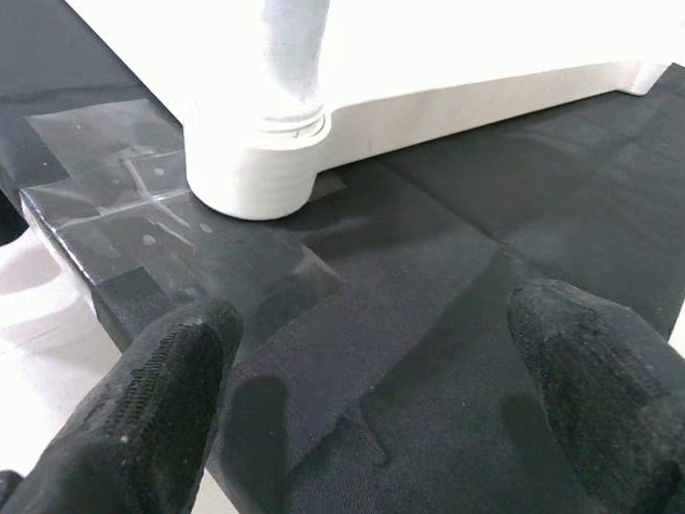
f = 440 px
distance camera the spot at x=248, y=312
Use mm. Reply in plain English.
The spot at x=248, y=312 appears at a camera distance of 147 millimetres.
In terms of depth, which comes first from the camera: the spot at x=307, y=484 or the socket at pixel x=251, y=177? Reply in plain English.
Out of the spot at x=307, y=484 and the socket at pixel x=251, y=177, closest to the camera is the spot at x=307, y=484.
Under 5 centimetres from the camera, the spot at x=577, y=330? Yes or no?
no
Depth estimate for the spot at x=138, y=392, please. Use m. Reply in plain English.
The camera is separated from the spot at x=138, y=392 by 0.066 metres.
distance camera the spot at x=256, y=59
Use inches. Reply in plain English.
The spot at x=256, y=59 is at a depth of 5.4 inches.
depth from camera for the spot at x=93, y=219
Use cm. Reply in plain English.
Along the camera's viewing axis, the spot at x=93, y=219 is 16.0 centimetres out.
